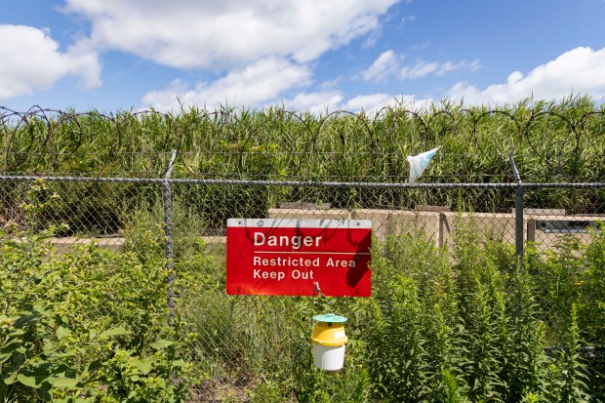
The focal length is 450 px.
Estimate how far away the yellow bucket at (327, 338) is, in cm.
287.9
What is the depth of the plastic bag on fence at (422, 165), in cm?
356.2
